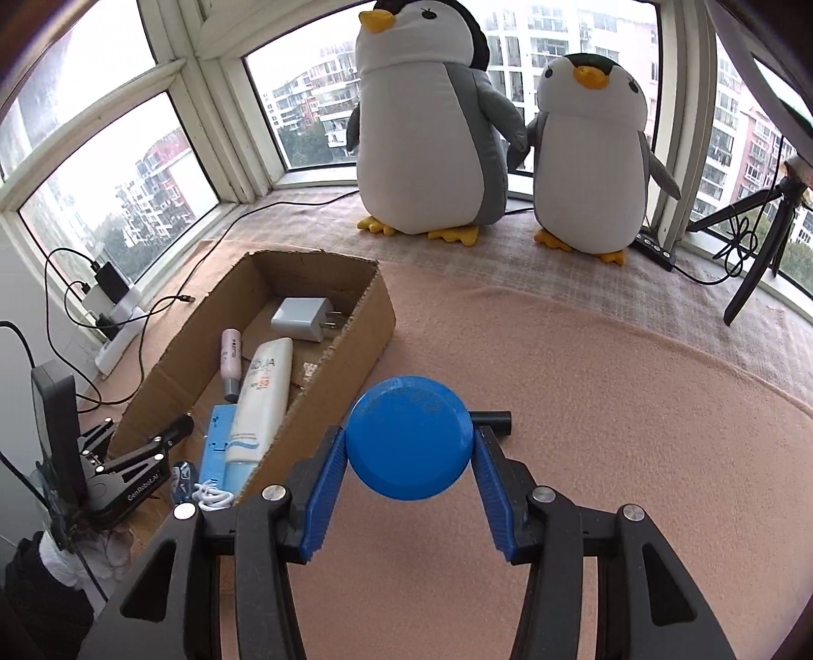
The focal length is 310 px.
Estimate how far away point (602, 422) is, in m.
0.19
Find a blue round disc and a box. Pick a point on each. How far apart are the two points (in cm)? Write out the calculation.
Blue round disc: pixel (410, 431), depth ≈ 11.0 cm
Box: pixel (329, 372), depth ≈ 18.3 cm
Gap in the image plane ≈ 5.1 cm
Depth gap = 18.3 - 11.0 = 7.3 cm
Straight-line distance = √(gap in the image plane² + depth gap²) = √(5.1² + 7.3²) = 8.9 cm
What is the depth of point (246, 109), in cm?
39.2
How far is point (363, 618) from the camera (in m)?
0.14
